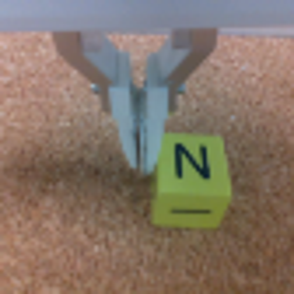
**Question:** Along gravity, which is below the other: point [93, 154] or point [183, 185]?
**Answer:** point [93, 154]

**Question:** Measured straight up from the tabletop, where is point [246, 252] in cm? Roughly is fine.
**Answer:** 0 cm

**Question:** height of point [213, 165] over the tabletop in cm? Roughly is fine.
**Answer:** 3 cm

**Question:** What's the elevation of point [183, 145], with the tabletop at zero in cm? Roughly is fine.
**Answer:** 4 cm

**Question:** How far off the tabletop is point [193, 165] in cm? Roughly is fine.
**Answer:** 3 cm

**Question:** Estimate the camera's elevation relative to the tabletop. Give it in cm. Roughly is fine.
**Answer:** 18 cm

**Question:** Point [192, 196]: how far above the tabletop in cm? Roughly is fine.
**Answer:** 3 cm

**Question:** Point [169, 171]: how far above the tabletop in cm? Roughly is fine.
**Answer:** 3 cm

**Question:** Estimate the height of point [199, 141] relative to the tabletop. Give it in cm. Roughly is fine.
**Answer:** 3 cm

